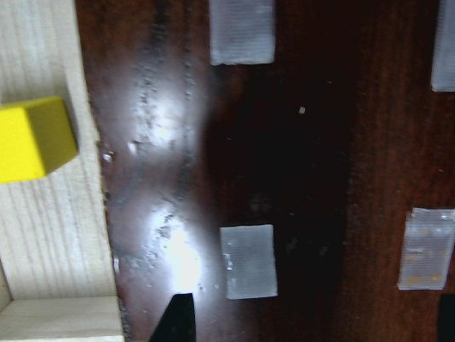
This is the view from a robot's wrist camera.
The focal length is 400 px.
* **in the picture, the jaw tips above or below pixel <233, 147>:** below
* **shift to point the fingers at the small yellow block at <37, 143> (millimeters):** 168 left, then 37 up
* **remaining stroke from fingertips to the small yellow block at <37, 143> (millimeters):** 101
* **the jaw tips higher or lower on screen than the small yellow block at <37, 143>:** lower
